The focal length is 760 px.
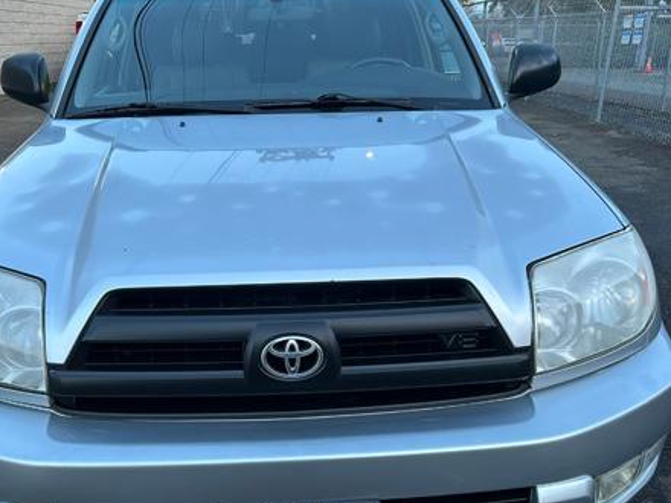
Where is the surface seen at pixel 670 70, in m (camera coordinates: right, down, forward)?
(4.68, -2.52, 10.92)

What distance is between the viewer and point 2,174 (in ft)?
7.18

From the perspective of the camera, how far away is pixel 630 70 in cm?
1203

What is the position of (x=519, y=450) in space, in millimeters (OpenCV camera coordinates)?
(378, 410, 1561)

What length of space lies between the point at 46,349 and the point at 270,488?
560mm

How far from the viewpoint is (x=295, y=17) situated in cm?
305

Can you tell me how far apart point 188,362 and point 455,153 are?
1014 millimetres

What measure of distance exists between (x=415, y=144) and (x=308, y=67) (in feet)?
2.61

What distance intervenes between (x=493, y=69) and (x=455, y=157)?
990 millimetres

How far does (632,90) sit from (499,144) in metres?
10.7

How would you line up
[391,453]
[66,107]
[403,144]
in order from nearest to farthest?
[391,453] → [403,144] → [66,107]

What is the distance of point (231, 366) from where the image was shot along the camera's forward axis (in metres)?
1.60

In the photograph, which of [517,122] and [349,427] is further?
[517,122]

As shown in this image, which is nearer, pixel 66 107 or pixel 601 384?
pixel 601 384

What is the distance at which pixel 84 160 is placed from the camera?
2164mm

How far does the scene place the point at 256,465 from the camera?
1.51 metres

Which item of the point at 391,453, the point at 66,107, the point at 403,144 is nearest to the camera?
the point at 391,453

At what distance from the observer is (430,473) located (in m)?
1.54

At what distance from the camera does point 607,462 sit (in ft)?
5.48

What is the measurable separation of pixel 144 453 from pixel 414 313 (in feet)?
2.07

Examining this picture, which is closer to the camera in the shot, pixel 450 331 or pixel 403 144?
pixel 450 331

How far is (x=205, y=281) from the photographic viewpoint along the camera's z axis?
5.17 feet

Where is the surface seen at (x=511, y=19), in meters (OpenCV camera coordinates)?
(3.93, -5.19, 17.32)
